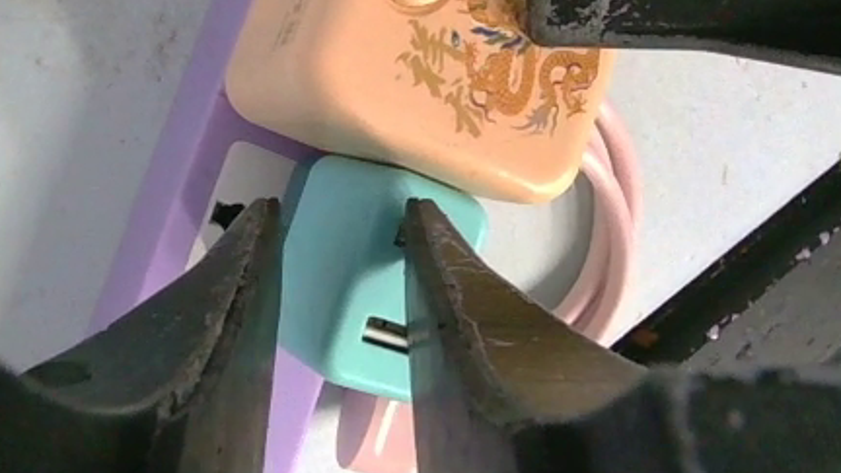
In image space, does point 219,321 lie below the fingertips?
Yes
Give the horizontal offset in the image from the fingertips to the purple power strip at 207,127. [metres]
Left: 0.030 metres
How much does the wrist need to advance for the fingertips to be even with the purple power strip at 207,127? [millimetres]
34 millimetres
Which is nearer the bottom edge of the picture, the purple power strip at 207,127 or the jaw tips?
The jaw tips
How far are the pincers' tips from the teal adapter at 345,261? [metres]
0.008 metres
